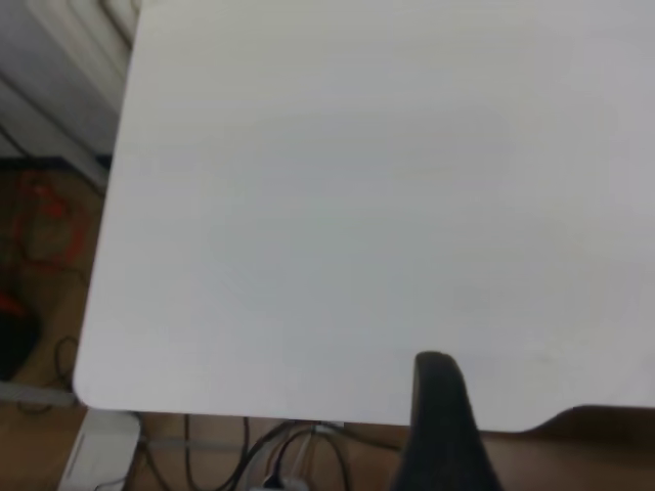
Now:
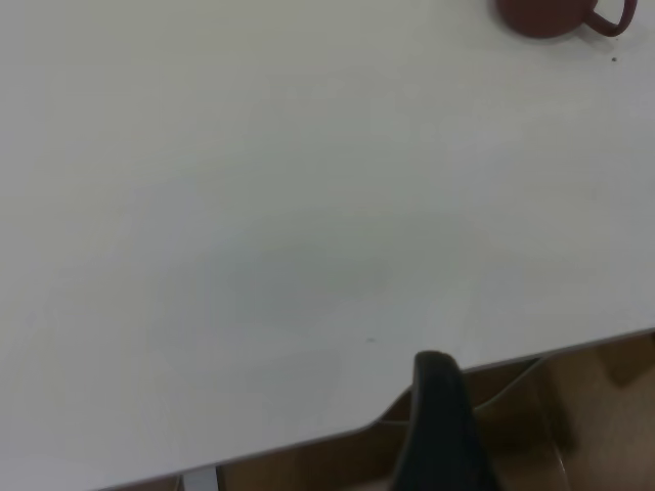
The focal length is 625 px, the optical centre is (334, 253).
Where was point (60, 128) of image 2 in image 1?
[306, 100]
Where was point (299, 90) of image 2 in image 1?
[528, 99]
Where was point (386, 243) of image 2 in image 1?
[581, 271]
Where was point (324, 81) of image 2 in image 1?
[555, 93]
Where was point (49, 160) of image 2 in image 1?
[293, 128]
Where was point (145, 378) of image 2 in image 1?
[345, 340]
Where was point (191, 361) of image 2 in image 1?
[384, 335]
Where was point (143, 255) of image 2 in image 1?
[358, 232]
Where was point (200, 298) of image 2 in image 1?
[400, 282]
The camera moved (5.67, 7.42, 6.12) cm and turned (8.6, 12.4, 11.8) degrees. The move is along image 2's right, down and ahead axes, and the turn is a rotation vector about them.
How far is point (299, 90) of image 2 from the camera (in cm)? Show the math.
In image 1: (528, 99)
Lens distortion: small
Corrected for the turn = (528, 99) rotated by (-8.6, -12.4, -11.8) degrees = (361, 179)
Parallax in y = 179 - 90 = 89 px
Pixels from centre = 179 - 253 = -74 px
Depth = (focal length × move down - pixels from centre × move ahead) / parallax = (625 × 7.42 - (-74) × 6.12) / 89 = (4637.5 - (-452.88)) / 89 = 5090.38 / 89 = 57.2 cm
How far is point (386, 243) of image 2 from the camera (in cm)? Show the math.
In image 1: (581, 271)
Lens distortion: small
Corrected for the turn = (581, 271) rotated by (-8.6, -12.4, -11.8) degrees = (445, 327)
Parallax in y = 327 - 243 = 84 px
Pixels from centre = 327 - 253 = 74 px
Depth = (focal length × move down - pixels from centre × move ahead) / parallax = (625 × 7.42 - 74 × 6.12) / 84 = (4637.5 - 452.88) / 84 = 4184.62 / 84 = 49.8 cm
